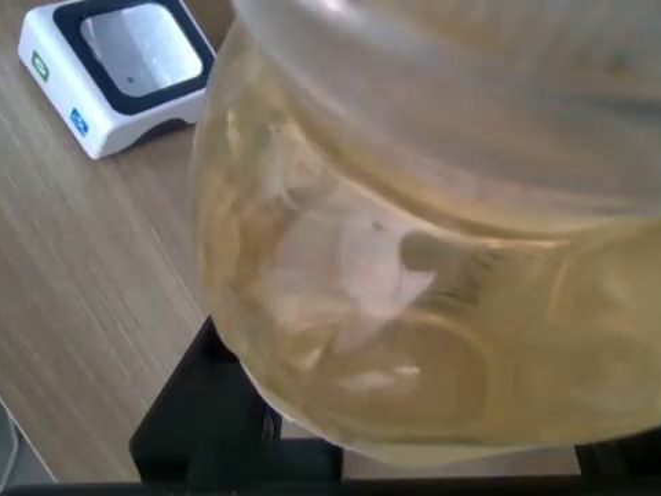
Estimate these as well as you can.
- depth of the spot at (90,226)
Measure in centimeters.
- Its depth is about 34.8cm.
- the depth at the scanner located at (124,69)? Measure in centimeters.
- 33.1cm, roughly.
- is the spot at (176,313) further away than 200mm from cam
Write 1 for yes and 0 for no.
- 1
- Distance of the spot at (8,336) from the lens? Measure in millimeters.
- That's 306mm.
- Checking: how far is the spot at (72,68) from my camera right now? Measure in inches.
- The depth is 12.5in.
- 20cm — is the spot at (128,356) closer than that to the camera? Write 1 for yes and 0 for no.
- 0
